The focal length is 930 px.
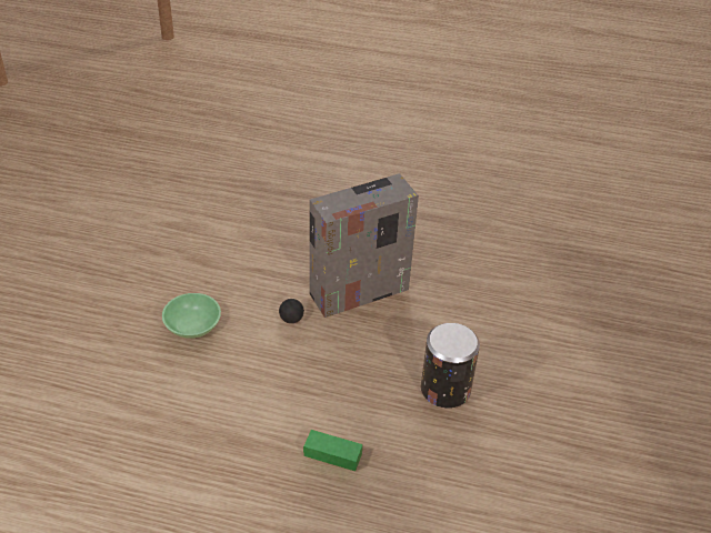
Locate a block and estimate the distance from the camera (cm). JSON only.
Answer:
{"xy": [332, 450], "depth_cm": 127.2}

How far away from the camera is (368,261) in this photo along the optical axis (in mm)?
1441

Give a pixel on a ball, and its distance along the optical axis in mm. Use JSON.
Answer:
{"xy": [291, 311], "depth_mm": 1443}

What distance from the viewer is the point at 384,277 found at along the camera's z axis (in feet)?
4.87

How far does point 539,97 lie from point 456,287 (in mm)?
608

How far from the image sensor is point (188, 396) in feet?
4.45

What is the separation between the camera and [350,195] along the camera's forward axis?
1.39 meters

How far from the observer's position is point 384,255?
145.0 cm

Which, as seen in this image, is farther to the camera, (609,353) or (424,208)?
(424,208)

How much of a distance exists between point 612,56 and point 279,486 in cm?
131.4

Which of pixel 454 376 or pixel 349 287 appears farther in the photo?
pixel 349 287

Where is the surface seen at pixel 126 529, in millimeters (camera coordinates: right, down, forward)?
(-297, 340, 1198)

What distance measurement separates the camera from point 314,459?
1287 mm

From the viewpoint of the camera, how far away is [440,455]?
51.20 inches

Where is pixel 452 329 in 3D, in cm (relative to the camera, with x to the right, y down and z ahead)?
(13.7, 8.9, 132.5)

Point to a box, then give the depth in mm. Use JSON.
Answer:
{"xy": [361, 243], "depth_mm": 1407}

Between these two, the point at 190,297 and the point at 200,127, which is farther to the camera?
the point at 200,127

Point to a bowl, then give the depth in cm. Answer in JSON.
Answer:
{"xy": [191, 314], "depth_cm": 147.1}

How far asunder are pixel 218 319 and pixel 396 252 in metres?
0.29

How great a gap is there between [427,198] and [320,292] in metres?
0.35

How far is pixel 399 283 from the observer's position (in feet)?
4.96
